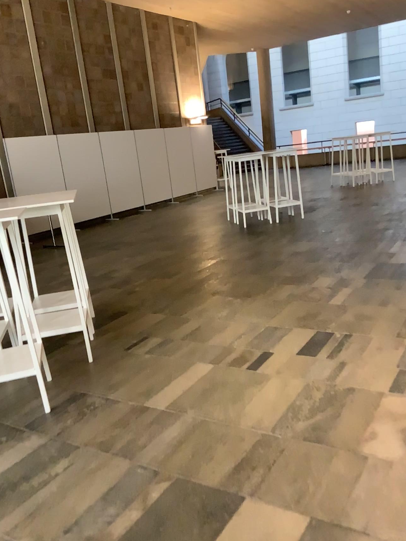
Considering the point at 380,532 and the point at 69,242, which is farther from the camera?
the point at 69,242

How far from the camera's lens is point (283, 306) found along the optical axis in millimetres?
4350

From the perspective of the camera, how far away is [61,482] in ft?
7.65

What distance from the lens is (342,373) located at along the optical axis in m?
3.05

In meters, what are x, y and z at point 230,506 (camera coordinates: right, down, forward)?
(0.11, 0.97, 2.07)

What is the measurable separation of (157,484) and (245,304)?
2.43 m

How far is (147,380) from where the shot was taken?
3280 mm

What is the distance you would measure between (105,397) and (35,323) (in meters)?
0.76

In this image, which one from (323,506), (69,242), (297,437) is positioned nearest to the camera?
(323,506)

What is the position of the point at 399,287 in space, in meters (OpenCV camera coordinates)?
(1.71, 0.15, 4.39)

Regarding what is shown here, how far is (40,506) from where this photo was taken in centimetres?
219

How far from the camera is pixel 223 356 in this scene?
3.50 meters

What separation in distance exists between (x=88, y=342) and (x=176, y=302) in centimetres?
114

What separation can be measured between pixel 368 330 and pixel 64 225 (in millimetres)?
2332

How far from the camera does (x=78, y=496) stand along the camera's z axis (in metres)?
2.22

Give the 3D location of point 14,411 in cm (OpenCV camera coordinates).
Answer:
(-114, 85, 306)

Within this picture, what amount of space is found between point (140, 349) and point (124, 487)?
1.58 m

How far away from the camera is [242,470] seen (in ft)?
7.44

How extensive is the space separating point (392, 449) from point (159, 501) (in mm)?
1071

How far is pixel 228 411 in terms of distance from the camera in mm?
2780

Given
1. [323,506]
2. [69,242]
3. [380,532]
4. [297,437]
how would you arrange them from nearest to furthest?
[380,532]
[323,506]
[297,437]
[69,242]

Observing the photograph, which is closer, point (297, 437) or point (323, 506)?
point (323, 506)
